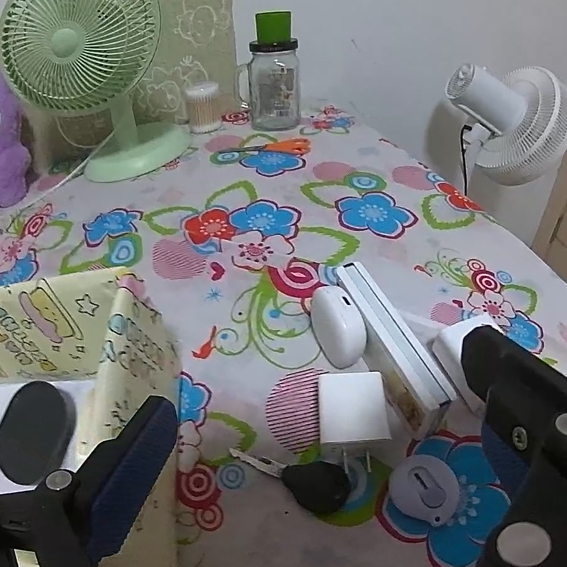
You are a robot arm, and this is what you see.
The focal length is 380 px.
If the black oval disc is to end up where the black key fob is now, must it go right or left in the camera view?
Answer: right
Pushing the yellow patterned box at x=11, y=337 from its right side in the image, would it travel toward the edge or the middle of the photo?
Answer: the edge
From the camera's viewpoint, would 'go left of the black oval disc' be a good hint for finding the black key fob?
Answer: no
If the wrist rolled 180 degrees so the camera is upside down, would the white mouse show up to the left or right of the green desk fan at x=86, y=57?
Answer: left
